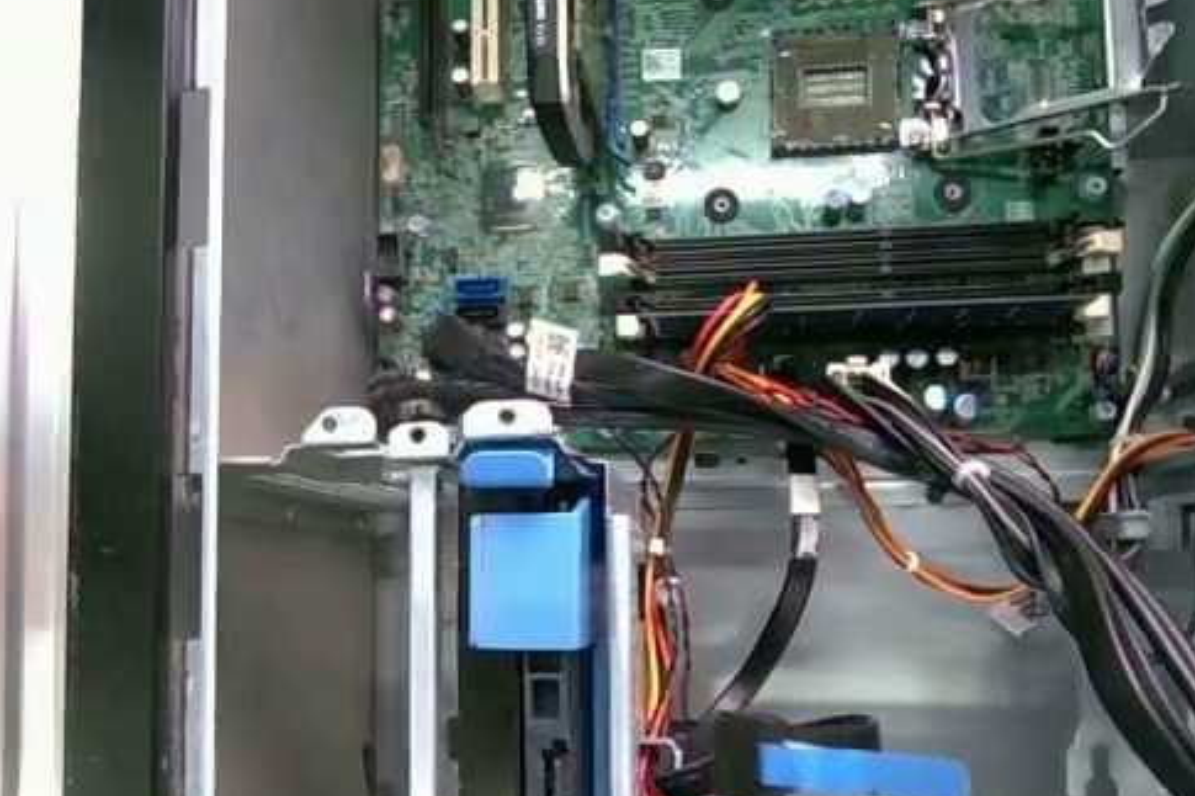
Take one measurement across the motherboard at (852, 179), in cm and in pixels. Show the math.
True size ≈ 24.3 cm
Endpoints: (380, 179), (1117, 179)
Size in the image = 1117 - 380 = 737 px
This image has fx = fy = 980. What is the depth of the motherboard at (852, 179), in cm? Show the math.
Depth = focal length · true size / size in the image = 980 · 24.3 / 737 = 32.3 cm
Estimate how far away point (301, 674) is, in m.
0.280
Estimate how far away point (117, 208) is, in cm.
18.6
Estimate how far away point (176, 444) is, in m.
0.187
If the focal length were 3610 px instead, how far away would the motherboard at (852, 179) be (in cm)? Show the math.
Depth = focal length · true size / size in the image = 3610 · 24.3 / 737 = 119.0 cm
